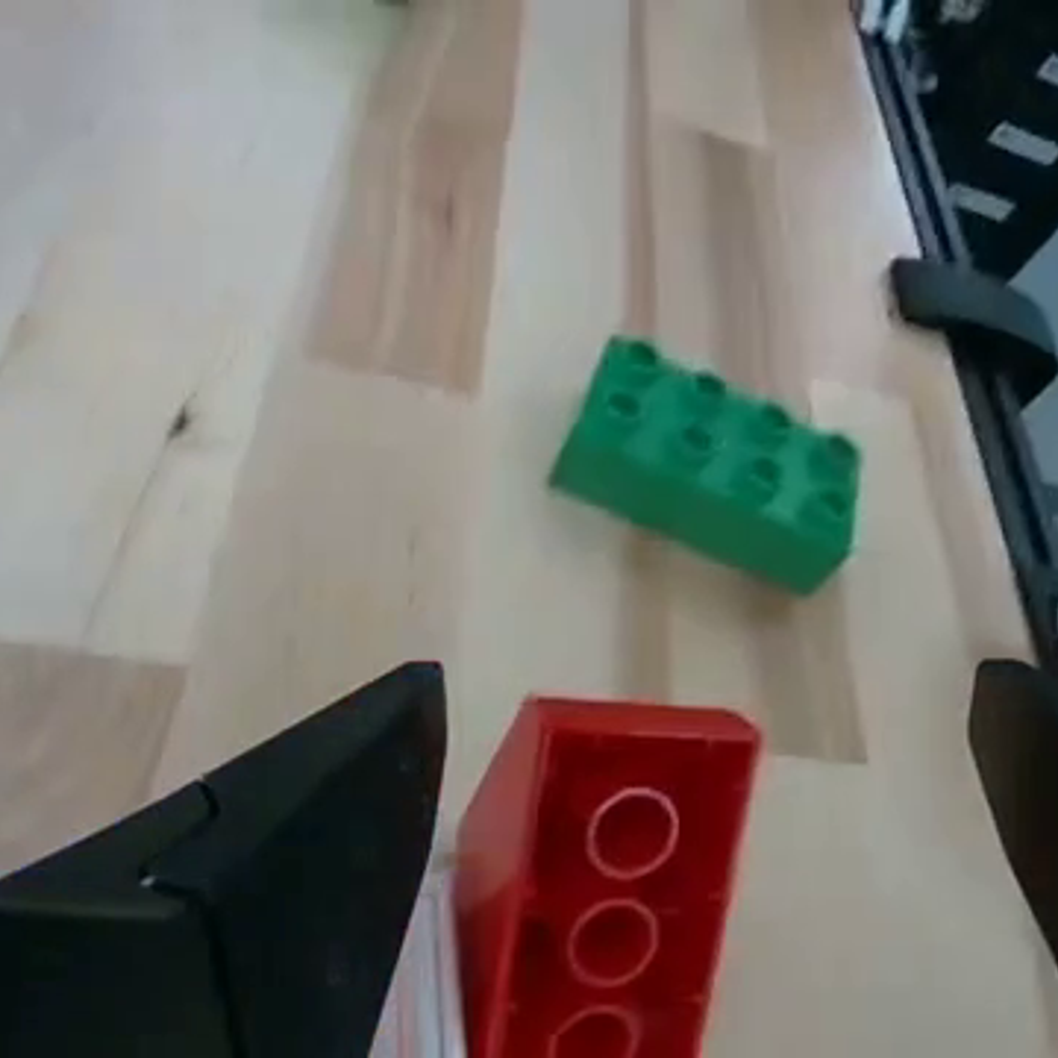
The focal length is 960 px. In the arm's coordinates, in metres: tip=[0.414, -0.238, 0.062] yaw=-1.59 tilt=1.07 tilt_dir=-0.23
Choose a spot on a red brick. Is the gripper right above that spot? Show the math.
Red brick: at (606, 880)
Going straight down, the gripper lands at: (653, 782)
Gap right in the picture ≈ -0.002 m
Gap up in the picture ≈ -0.010 m
Picture right, in the arm's axes = (cos(yaw), sin(yaw)) = (cos(-1.59), sin(-1.59)) = (-0.019, -1.000)
Picture up, in the arm's axes = (-sin(yaw), cos(yaw)) = (1.000, -0.019)
Move = gap right · picture right + gap up · picture up = -0.002 · (-0.019, -1.000) + (-0.010) · (1.000, -0.019) = (-0.010, 0.002) m
Target = tip + move = (0.414, -0.238) + (-0.010, 0.002) = (0.404, -0.236) m
Length of the move = √((-0.010)² + 0.002²) = 0.010 m
Lined up (within 0.02 m)? 0.010 < 0.02, so yes
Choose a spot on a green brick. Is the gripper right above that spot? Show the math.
Green brick: at (703, 492)
Going straight down, the gripper lands at: (653, 782)
Gap right in the picture ≈ 0.022 m
Gap up in the picture ≈ 0.077 m
Picture right, in the arm's axes = (cos(yaw), sin(yaw)) = (cos(-1.59), sin(-1.59)) = (-0.019, -1.000)
Picture up, in the arm's axes = (-sin(yaw), cos(yaw)) = (1.000, -0.019)
Move = gap right · picture right + gap up · picture up = 0.022 · (-0.019, -1.000) + 0.077 · (1.000, -0.019) = (0.077, -0.023) m
Target = tip + move = (0.414, -0.238) + (0.077, -0.023) = (0.491, -0.261) m
Length of the move = √(0.077² + (-0.023)²) = 0.080 m
Lined up (within 0.02 m)? 0.080 ≥ 0.02, so no
